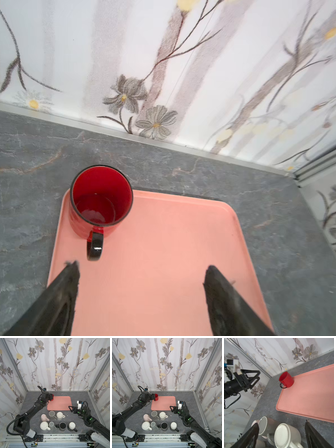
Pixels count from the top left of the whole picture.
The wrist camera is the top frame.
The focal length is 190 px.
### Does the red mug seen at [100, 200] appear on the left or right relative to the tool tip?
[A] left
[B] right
A

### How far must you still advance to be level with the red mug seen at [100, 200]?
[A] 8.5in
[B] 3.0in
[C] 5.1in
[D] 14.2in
A

